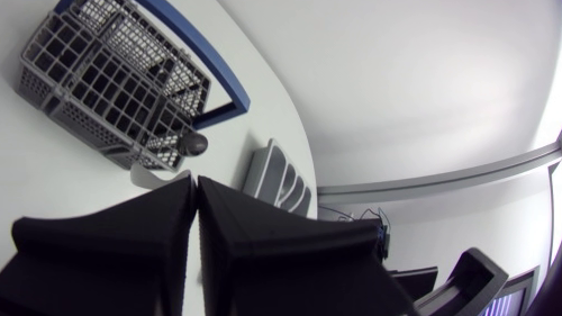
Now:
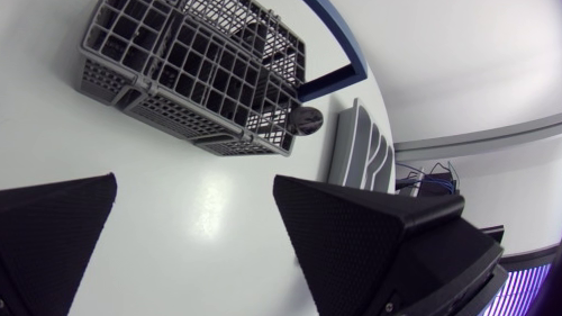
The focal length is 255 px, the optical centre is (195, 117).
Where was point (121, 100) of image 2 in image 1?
[47, 106]
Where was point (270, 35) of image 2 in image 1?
[180, 70]
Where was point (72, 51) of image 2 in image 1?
[15, 58]
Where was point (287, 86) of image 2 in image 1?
[182, 114]
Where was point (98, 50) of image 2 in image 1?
[32, 61]
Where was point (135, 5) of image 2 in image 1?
[67, 31]
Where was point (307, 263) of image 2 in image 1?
on the gripper
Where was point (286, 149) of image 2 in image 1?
[173, 166]
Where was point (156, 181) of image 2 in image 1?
[67, 181]
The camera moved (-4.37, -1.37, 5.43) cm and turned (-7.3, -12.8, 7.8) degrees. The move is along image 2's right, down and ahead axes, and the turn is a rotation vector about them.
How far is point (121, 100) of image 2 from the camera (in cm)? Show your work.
Same point in image 1: (47, 106)
Lens distortion: too large to triangulate
Depth ≈ 28.3 cm
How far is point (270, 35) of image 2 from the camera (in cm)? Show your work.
Same point in image 1: (180, 70)
Lens distortion: too large to triangulate
Depth ≈ 25.7 cm
